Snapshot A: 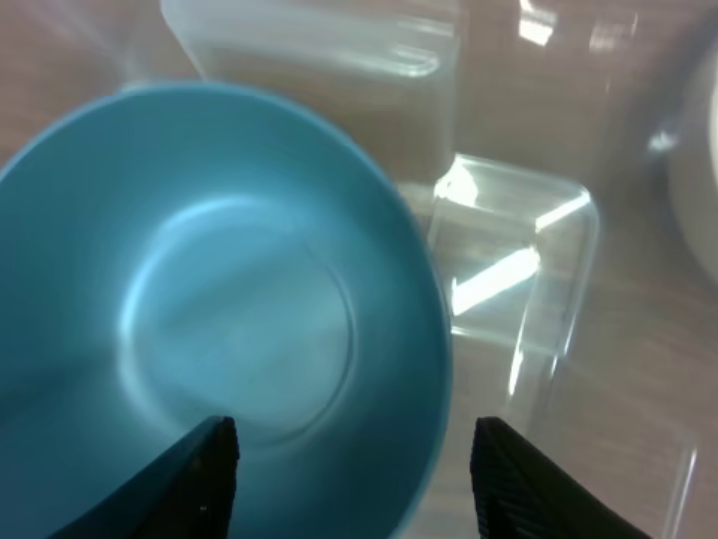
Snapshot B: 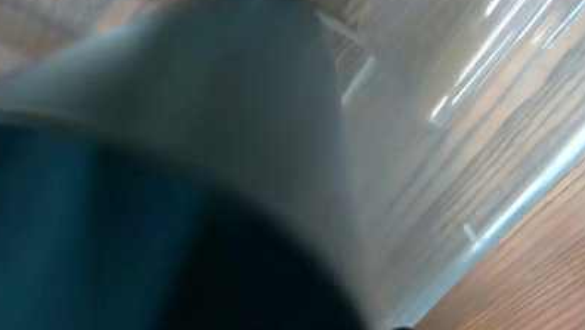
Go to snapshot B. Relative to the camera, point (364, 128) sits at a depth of 246 mm.
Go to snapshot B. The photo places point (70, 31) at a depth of 231 mm.
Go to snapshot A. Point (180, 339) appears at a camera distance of 198 mm.
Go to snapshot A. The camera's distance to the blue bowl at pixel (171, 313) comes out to 198 mm.
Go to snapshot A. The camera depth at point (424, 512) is 221 mm.
